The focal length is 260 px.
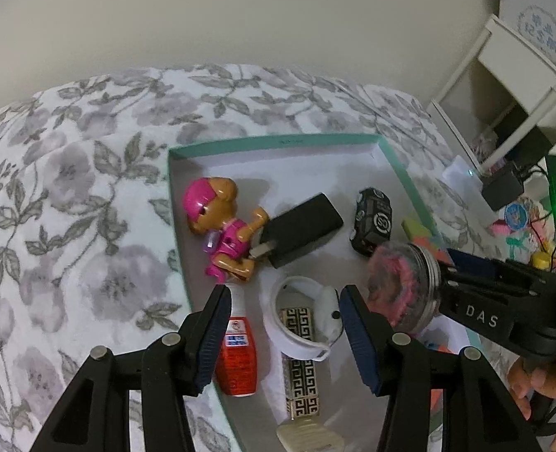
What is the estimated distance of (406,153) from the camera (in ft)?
1.040

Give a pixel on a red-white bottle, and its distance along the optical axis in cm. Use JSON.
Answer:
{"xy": [237, 355], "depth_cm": 14.2}

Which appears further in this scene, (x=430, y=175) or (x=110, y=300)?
(x=430, y=175)

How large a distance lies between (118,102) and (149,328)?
0.861 ft

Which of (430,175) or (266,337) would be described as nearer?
(266,337)

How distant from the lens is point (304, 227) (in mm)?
173

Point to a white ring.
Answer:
[297,318]

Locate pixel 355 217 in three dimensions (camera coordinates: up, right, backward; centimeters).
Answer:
(0.8, 7.2, -23.0)

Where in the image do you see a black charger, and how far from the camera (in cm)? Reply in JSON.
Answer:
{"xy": [301, 229], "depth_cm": 17.2}

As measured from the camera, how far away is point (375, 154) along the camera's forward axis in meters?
0.281

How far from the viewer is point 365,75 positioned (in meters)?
0.385

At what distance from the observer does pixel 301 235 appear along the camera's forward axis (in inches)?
6.71

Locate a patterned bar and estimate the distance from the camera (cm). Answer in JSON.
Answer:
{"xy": [299, 372], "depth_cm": 14.9}

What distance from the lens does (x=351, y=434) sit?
144mm

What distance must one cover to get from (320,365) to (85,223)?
225 mm

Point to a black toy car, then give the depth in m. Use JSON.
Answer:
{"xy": [372, 221], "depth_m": 0.205}

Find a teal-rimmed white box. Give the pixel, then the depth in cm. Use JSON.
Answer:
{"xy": [277, 142], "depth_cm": 23.1}

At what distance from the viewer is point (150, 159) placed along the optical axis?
0.707 ft

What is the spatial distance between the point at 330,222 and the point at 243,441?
0.566 ft

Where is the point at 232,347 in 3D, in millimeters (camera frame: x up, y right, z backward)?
(-76, -29, -144)

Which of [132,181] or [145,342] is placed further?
[132,181]

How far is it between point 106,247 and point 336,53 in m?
0.420

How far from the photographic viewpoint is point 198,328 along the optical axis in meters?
0.082
